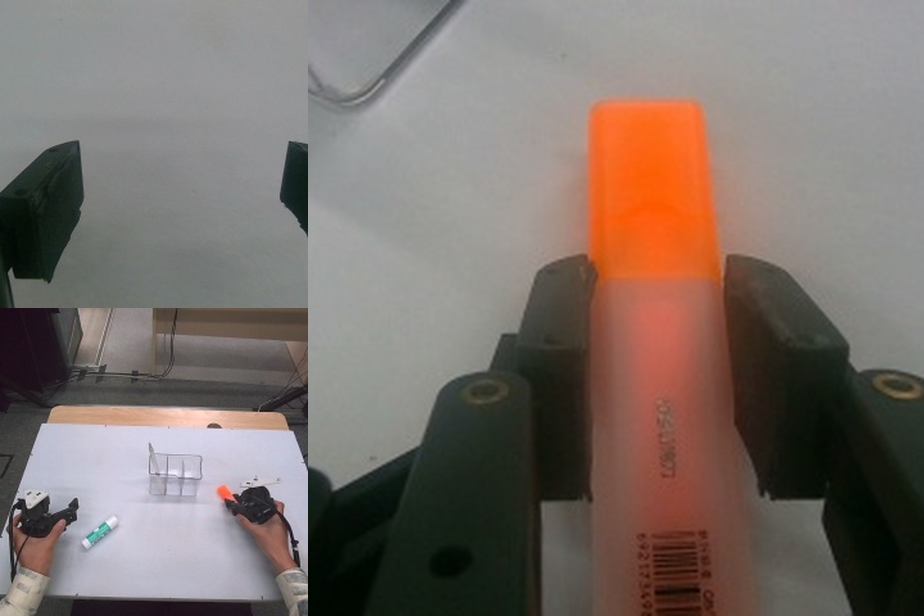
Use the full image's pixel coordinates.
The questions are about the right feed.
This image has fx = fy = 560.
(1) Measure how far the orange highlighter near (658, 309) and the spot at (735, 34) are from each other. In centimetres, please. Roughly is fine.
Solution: 9 cm
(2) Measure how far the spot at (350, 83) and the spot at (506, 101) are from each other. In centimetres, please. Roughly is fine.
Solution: 4 cm
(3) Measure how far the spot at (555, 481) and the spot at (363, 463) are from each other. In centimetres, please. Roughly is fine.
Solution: 5 cm
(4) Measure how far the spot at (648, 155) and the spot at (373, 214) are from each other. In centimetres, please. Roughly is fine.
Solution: 6 cm
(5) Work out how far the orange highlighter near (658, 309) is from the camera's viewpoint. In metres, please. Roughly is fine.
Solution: 0.09 m
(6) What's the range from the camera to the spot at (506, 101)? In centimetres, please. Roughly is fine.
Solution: 13 cm
